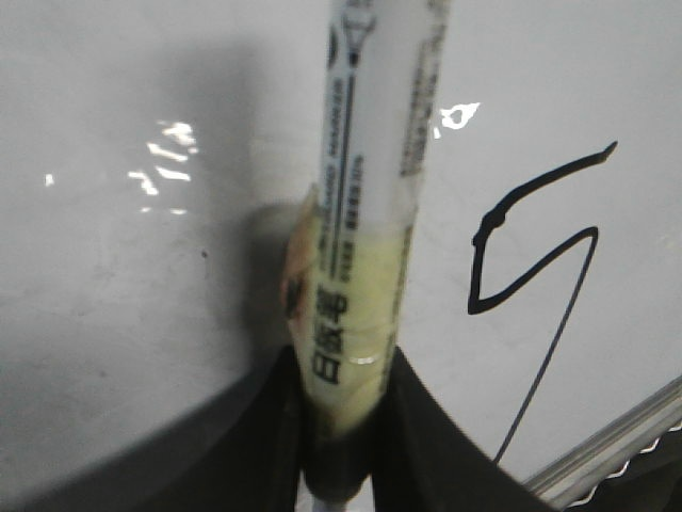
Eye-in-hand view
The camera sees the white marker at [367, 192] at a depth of 71 mm.
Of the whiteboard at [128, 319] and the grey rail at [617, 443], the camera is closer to the whiteboard.
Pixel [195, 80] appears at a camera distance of 97 mm.
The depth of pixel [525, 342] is 171 mm.
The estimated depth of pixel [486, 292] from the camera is 155 mm.
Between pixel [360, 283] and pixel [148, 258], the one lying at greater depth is pixel [148, 258].
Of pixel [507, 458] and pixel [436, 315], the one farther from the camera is pixel [507, 458].
